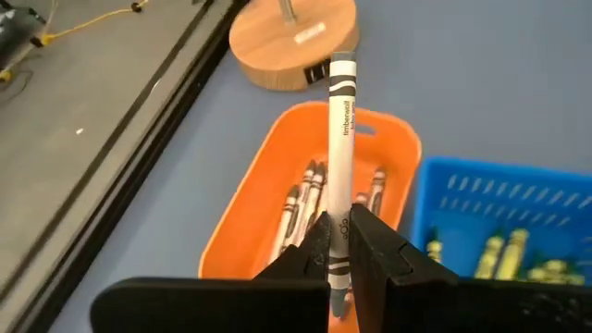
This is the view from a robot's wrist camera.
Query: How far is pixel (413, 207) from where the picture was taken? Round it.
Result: approx. 23 centimetres
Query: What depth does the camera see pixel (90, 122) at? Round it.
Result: approx. 172 centimetres
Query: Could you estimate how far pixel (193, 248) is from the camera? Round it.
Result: approx. 26 centimetres
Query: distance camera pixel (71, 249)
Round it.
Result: approx. 27 centimetres
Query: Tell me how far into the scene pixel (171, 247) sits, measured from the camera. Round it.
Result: approx. 26 centimetres
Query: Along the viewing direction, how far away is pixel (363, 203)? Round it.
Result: approx. 23 centimetres
